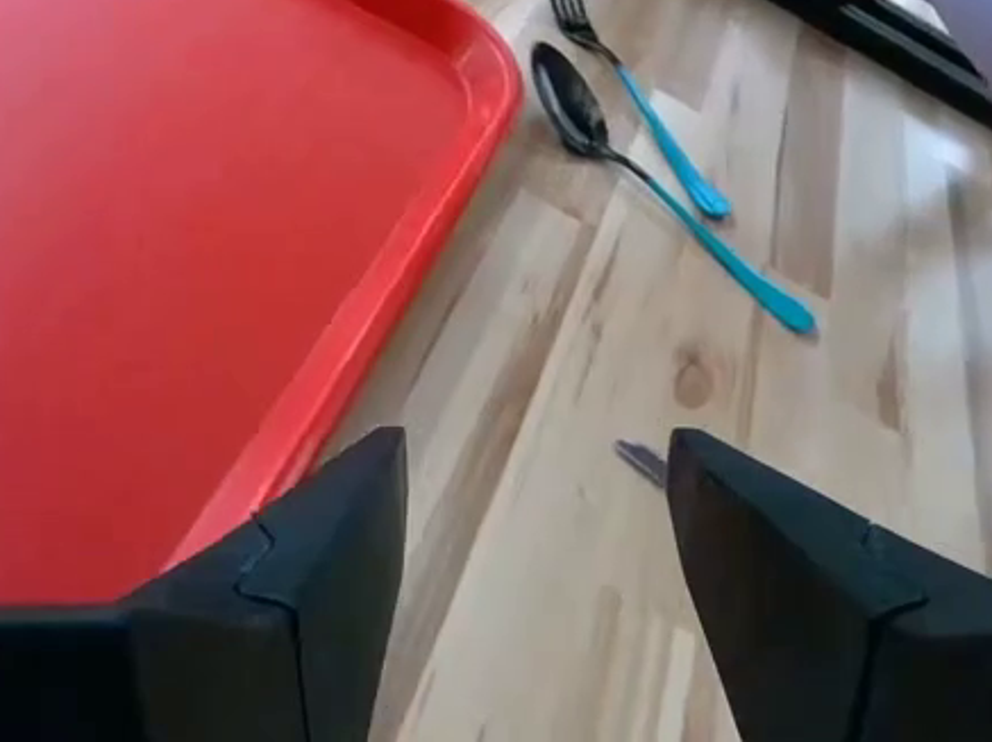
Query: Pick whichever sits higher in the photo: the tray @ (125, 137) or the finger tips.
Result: the tray @ (125, 137)
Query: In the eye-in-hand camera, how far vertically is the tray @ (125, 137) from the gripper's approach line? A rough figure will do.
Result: up: 0.03 meters
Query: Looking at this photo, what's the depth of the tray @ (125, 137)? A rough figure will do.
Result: ~0.29 meters
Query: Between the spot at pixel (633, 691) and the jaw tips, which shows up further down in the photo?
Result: the spot at pixel (633, 691)
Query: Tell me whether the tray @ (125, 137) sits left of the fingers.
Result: yes
